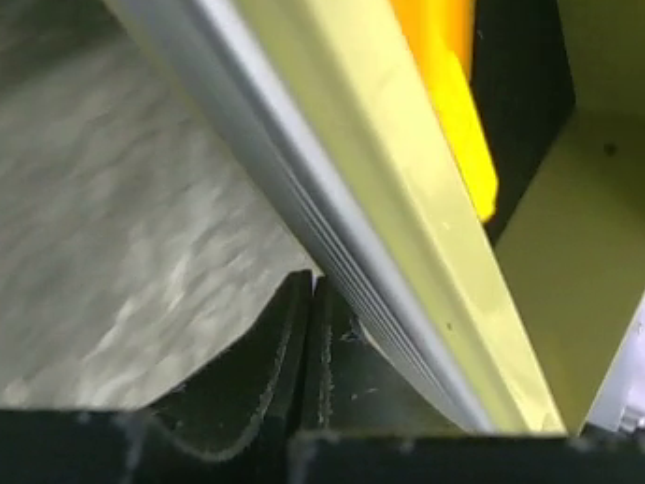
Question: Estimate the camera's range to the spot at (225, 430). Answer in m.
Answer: Roughly 0.074 m from the viewpoint.

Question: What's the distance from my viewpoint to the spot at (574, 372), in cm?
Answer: 21.8 cm from the camera.

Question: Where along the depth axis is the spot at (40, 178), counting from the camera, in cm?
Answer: It's 20.3 cm away.

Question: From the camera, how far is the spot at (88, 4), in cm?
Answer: Maybe 19.9 cm.

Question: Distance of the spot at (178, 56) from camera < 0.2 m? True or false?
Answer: true

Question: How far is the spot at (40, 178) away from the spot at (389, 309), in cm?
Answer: Best guess: 12.6 cm.

